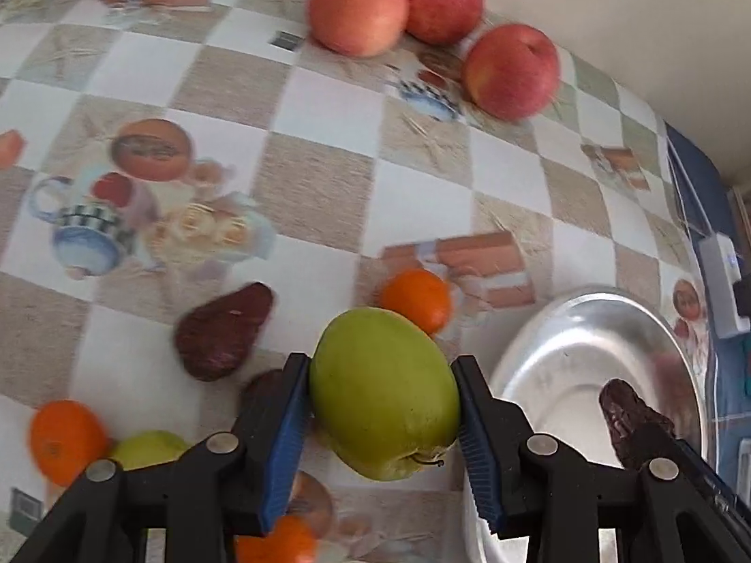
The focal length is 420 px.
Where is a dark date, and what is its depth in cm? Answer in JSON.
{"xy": [223, 330], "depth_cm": 16.4}
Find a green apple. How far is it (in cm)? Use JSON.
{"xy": [384, 408], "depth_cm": 9.1}
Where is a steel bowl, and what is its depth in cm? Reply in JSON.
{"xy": [561, 367], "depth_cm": 24.3}
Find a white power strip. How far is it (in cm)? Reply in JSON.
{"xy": [719, 279], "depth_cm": 34.0}
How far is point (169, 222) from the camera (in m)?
0.198
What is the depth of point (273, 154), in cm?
22.9
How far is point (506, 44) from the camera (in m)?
0.266
